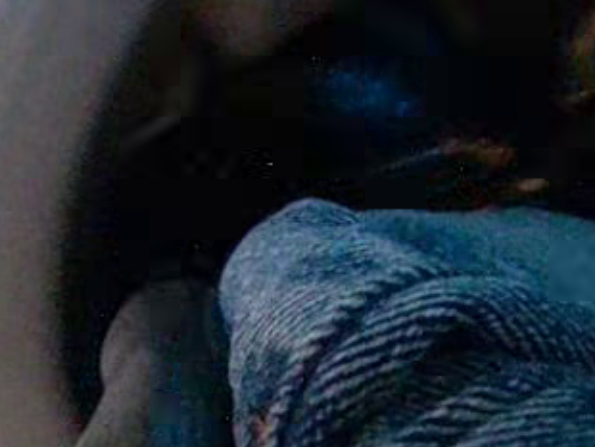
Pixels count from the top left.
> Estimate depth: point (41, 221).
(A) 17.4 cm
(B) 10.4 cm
A
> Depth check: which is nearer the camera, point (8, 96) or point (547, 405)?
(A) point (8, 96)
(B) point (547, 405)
B
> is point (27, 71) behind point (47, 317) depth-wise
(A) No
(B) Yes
A
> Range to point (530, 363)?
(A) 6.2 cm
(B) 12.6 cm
A
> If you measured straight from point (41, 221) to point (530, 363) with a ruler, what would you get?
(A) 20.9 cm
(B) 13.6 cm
B
